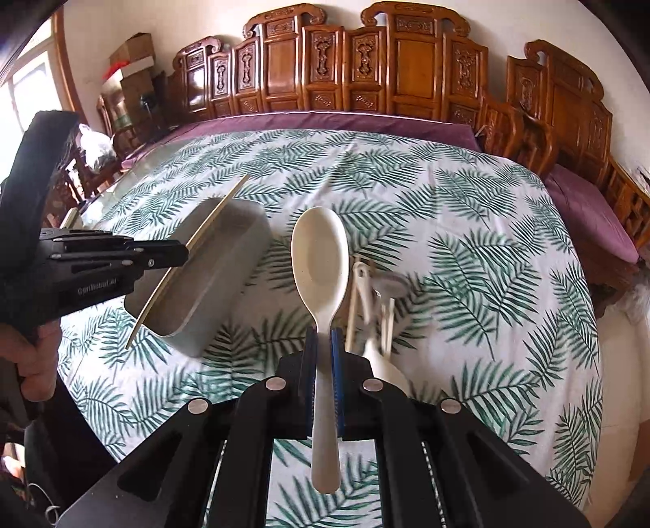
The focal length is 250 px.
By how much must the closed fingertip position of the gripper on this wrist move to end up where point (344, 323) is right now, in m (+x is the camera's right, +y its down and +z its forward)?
(0.021, 0.014, 0.128)

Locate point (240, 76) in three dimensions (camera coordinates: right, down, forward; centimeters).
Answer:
(-50.0, -119.2, 109.4)

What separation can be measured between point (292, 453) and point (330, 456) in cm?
13.0

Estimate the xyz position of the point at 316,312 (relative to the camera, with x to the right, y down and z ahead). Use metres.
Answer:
(-0.004, 0.020, 0.132)

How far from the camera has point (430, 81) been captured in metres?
0.817

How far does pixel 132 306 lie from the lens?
24.2cm

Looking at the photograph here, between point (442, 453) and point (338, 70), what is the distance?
138.3 centimetres

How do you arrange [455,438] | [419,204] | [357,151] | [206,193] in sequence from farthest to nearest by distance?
[357,151]
[206,193]
[419,204]
[455,438]

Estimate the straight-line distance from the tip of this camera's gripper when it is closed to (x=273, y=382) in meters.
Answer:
0.053

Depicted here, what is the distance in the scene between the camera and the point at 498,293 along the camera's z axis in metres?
0.255

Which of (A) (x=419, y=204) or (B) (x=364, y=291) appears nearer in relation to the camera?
(B) (x=364, y=291)

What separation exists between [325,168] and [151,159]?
0.723m

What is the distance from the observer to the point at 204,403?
0.067 m

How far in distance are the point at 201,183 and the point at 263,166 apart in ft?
0.479

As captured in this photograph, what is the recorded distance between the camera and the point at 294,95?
1.095 m

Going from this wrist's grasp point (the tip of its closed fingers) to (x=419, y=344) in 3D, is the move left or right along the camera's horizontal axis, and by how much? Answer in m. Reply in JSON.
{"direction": "right", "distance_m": 0.095}

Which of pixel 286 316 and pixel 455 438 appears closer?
pixel 455 438

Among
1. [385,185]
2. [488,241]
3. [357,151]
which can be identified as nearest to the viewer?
[488,241]

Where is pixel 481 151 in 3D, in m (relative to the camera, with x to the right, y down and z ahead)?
(0.590, -0.460, 0.717)

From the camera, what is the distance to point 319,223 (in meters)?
0.143

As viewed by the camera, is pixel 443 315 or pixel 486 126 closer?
pixel 443 315

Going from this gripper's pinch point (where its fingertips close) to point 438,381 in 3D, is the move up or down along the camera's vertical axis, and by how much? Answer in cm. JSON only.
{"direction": "down", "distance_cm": 6.7}

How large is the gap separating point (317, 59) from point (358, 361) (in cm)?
140.2

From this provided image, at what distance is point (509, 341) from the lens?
0.709 feet

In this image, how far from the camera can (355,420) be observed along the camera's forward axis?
6.9cm

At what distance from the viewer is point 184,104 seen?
4.347 ft

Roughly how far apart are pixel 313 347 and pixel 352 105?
1.287 m
